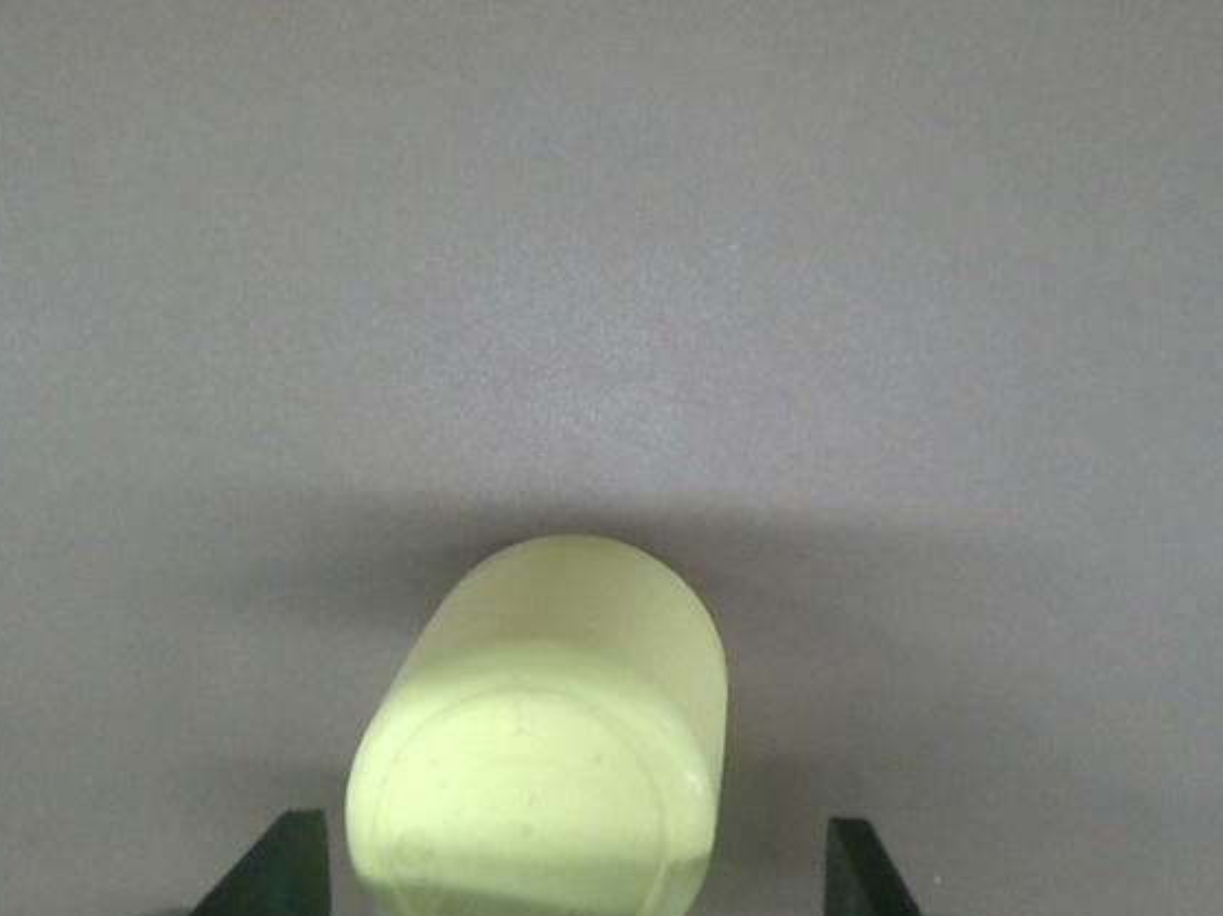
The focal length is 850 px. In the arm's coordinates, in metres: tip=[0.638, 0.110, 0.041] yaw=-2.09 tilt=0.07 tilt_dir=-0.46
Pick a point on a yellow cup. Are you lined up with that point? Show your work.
Yellow cup: at (535, 776)
Going straight down, the gripper lands at: (585, 837)
Gap right in the picture ≈ -0.004 m
Gap up in the picture ≈ 0.025 m
Picture right, in the arm's axes = (cos(yaw), sin(yaw)) = (cos(-2.09), sin(-2.09)) = (-0.496, -0.868)
Picture up, in the arm's axes = (-sin(yaw), cos(yaw)) = (0.868, -0.496)
Move = gap right × picture right + gap up × picture up = -0.004 × (-0.496, -0.868) + 0.025 × (0.868, -0.496) = (0.024, -0.009) m
Goal = tip + move = (0.638, 0.110) + (0.024, -0.009) = (0.662, 0.101) m
Length of the move = √(0.024² + (-0.009)²) = 0.026 m
Lined up (within 0.02 m)? 0.026 ≥ 0.02, so no
